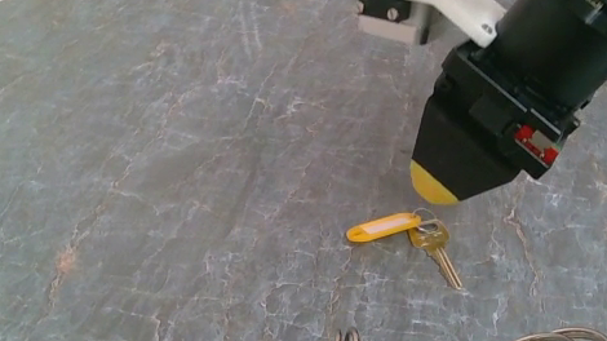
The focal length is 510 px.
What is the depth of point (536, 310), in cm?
28.7
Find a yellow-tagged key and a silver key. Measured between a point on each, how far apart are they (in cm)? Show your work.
Yellow-tagged key: at (394, 224), depth ≈ 31.8 cm
Silver key: at (432, 234), depth ≈ 32.3 cm
Difference across the image ≈ 2.5 cm
Depth difference = 32.3 − 31.8 = 0.5 cm
Total distance = √(difference across the image² + depth difference²) = √(2.5² + 0.5²) = 2.5 cm
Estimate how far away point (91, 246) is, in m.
0.312
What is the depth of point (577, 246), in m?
0.320
